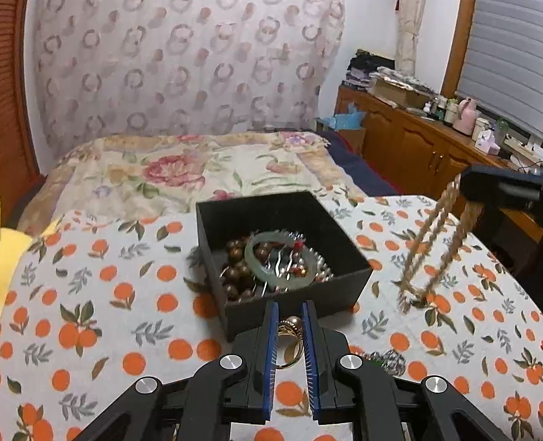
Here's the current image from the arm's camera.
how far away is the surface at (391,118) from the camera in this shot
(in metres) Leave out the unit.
1.64
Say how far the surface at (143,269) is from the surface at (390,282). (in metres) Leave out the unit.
0.27
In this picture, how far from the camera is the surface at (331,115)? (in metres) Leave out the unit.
2.28
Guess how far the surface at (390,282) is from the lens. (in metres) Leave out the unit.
0.29
